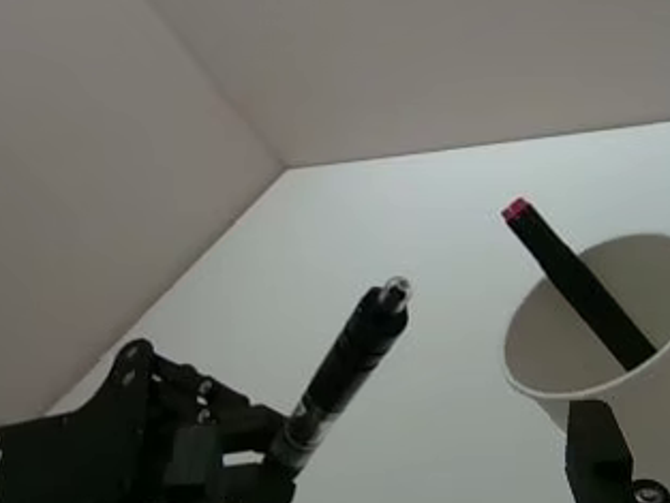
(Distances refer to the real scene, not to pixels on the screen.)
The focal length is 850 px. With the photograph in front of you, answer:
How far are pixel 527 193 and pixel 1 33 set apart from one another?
586mm

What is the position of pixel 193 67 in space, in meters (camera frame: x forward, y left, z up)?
(1.021, 0.171, 0.225)

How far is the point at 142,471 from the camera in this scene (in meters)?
0.292

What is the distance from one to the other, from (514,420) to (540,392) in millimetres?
198

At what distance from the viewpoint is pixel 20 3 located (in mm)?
903

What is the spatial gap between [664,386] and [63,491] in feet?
0.696

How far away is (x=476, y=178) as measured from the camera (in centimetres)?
74.9

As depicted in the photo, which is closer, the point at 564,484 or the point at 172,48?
the point at 564,484

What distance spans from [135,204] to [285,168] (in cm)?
20.4

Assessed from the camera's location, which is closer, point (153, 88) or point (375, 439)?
point (375, 439)

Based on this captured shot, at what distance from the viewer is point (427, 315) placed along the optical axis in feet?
2.114

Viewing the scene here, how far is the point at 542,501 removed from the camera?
446mm

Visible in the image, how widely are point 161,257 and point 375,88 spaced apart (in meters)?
0.350

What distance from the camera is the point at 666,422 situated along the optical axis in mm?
302

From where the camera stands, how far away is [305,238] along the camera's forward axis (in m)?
0.888

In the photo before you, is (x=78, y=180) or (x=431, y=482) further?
(x=78, y=180)

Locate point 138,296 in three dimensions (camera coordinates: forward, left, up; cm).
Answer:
(101.1, 23.1, -5.2)

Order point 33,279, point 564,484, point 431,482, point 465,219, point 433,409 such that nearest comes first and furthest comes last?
1. point 564,484
2. point 431,482
3. point 433,409
4. point 465,219
5. point 33,279

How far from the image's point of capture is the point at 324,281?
789 millimetres

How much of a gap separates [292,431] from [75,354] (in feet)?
2.602

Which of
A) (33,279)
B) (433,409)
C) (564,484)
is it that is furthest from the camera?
(33,279)

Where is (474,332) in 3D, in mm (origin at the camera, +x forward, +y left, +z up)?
(593, -98, -56)

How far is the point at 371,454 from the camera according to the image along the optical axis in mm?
562
